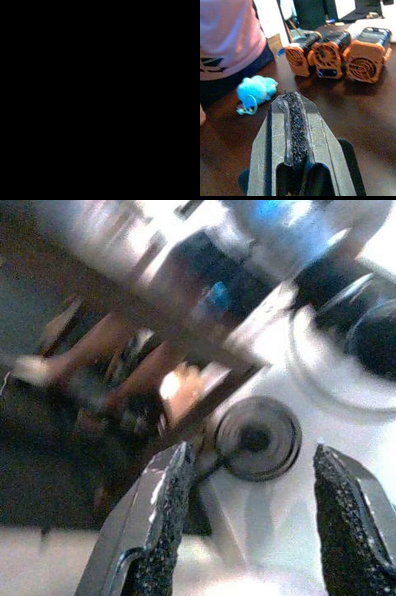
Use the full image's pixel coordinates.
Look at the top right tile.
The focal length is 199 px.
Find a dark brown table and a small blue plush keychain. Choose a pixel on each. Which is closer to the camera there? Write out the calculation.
Dark brown table: pixel (387, 108), depth ≈ 32.6 cm
Small blue plush keychain: pixel (255, 90), depth ≈ 45.4 cm
Depths: 32.6 < 45.4
Closer: dark brown table
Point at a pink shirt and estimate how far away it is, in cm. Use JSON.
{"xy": [207, 15], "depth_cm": 44.2}
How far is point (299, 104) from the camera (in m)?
0.093
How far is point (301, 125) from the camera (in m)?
0.081
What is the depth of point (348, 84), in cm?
41.7
